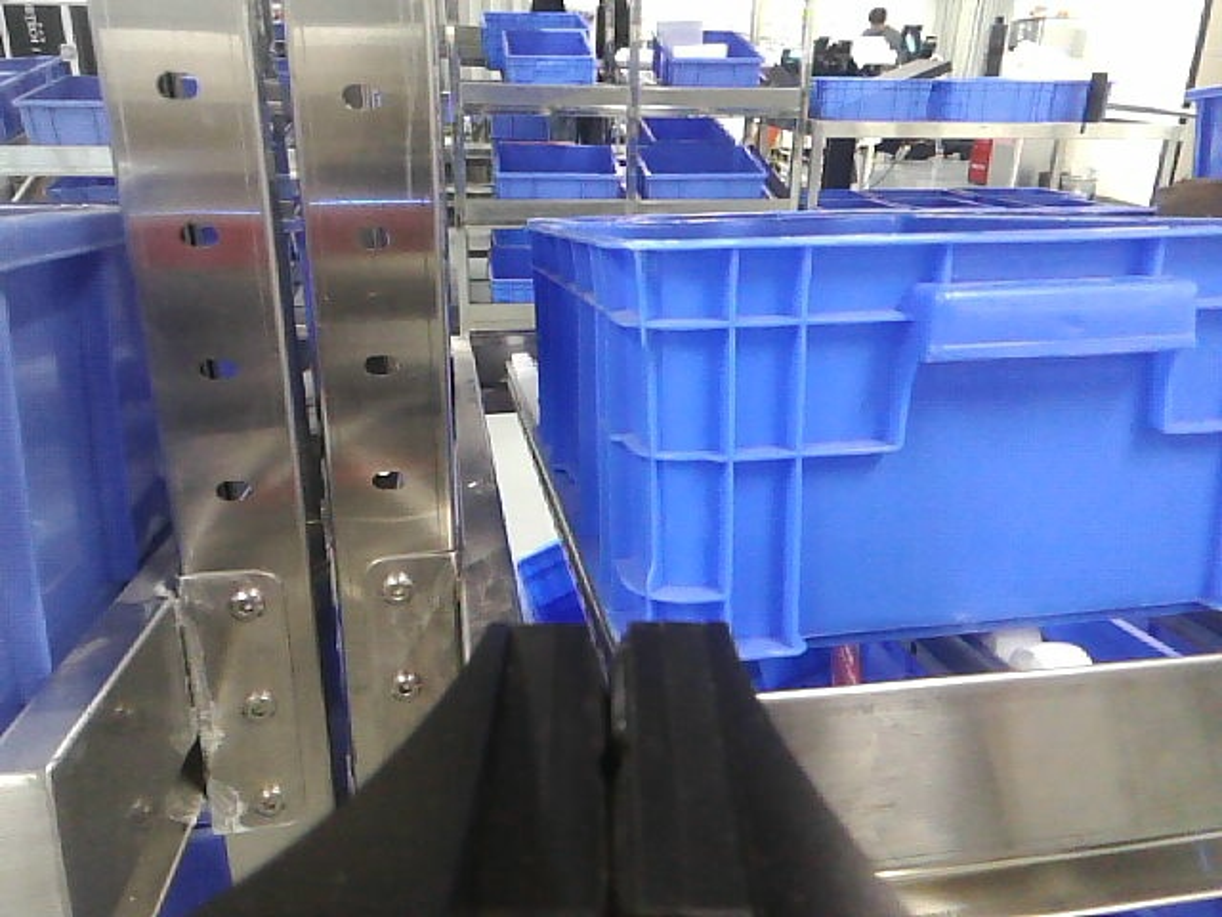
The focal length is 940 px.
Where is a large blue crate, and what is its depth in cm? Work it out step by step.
Location: (83, 495)
Endpoints: (84, 211), (84, 633)
Span in pixels = 633 - 211 = 422 px
Physical span ~ 16.8 cm
Depth = focal length * physical span / span in pixels = 940 * 16.8 / 422 = 37.4 cm
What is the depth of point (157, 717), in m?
0.355
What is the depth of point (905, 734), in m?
0.325
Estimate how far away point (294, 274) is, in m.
0.371
